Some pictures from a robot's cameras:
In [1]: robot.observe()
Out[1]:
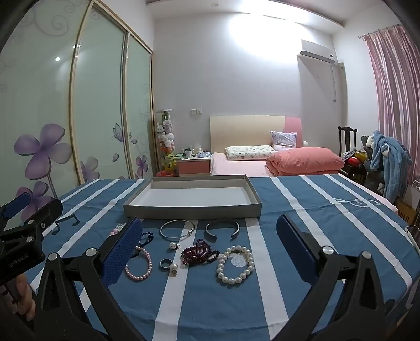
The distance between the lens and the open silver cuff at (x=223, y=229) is 313 millimeters.
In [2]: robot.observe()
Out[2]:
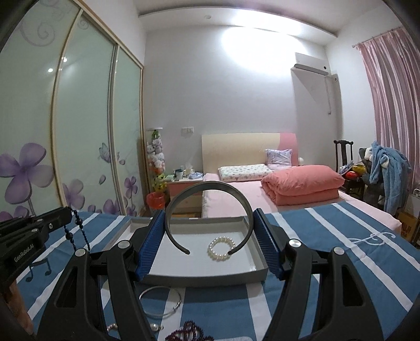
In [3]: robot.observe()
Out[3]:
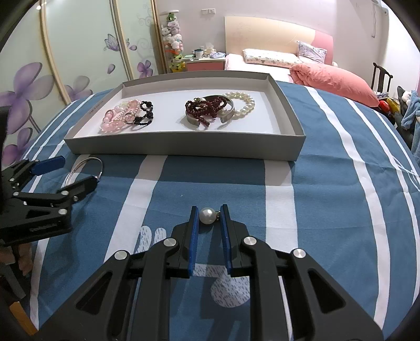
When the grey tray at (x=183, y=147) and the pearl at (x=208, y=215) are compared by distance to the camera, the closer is the pearl.
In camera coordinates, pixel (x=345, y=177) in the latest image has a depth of 139 millimeters.
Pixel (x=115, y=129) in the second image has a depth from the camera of 1492 millimeters.
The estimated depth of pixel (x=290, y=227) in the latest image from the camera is 115 millimeters.
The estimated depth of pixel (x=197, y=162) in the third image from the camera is 166 millimeters.
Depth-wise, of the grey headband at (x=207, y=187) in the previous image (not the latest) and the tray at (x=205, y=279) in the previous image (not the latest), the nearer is the grey headband.
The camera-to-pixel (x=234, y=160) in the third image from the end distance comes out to 2009 millimeters.
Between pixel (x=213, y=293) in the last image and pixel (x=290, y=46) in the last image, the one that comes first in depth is pixel (x=213, y=293) in the last image.
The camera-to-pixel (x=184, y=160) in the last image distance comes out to 169 millimeters.
